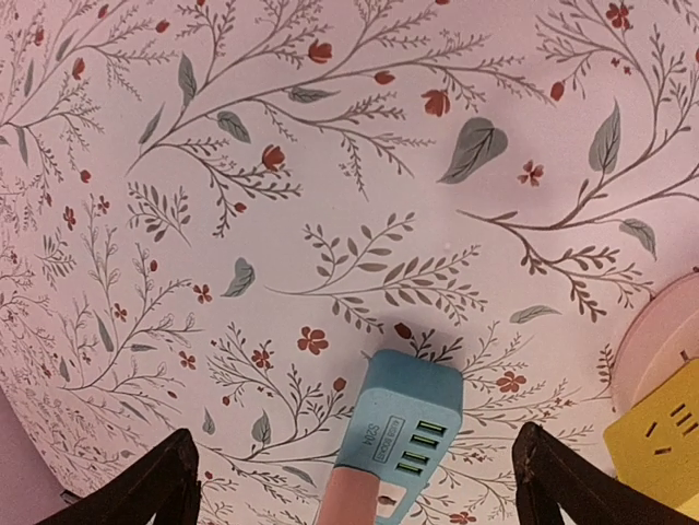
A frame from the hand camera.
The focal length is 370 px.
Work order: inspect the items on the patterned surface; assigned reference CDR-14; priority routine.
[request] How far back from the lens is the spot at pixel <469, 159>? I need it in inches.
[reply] 5.8 inches
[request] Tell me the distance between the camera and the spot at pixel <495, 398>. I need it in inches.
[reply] 6.9 inches
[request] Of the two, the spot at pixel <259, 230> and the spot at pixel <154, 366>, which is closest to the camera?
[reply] The spot at pixel <259, 230>
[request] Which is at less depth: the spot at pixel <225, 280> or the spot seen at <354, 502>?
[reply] The spot seen at <354, 502>
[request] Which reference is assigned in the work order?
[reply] The assigned reference is CDR-14.
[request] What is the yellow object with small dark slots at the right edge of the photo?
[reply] It appears to be a block-shaped electrical socket.
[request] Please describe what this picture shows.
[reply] The picture shows a blue block with green-edged slots and a pink piece beside it, along with a yellow block and a round pink object at the right, on a pale surface patterned with red flowers and grey leaves, with two black gripper fingers at the bottom.
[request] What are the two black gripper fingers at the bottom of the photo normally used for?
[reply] They are normally used for grasping and holding objects.
